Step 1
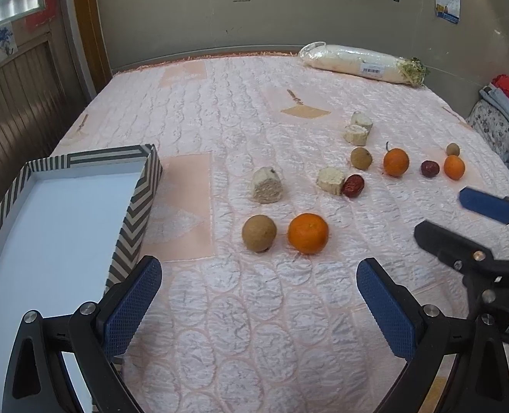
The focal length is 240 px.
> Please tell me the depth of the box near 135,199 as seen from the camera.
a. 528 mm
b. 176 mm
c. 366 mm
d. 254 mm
b.
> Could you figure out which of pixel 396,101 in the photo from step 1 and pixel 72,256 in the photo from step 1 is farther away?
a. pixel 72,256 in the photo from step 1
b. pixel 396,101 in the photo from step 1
b.
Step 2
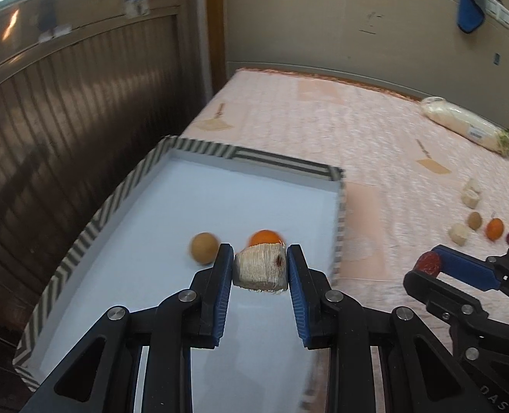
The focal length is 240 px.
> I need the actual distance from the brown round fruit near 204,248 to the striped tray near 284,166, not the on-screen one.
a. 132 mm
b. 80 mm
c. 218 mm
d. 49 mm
a.
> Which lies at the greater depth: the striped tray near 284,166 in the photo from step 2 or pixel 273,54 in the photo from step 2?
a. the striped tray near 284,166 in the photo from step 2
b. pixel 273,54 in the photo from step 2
b.
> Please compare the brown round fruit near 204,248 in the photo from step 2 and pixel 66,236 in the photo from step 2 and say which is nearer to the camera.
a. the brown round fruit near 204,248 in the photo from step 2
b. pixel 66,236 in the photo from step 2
a.
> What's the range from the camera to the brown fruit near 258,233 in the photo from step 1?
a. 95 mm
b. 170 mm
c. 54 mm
b.
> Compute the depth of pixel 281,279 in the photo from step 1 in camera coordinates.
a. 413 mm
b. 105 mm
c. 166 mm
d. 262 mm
c.
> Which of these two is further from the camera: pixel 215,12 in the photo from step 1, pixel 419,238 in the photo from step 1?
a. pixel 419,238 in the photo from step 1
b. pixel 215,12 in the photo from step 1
b.
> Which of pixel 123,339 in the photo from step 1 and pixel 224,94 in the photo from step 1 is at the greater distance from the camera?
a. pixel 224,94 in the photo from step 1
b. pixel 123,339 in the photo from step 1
a.
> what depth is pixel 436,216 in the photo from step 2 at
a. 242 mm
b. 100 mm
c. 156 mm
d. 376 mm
a.
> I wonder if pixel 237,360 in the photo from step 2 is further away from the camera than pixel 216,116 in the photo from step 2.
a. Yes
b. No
b.
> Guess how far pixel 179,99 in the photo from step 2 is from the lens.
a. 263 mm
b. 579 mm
b.
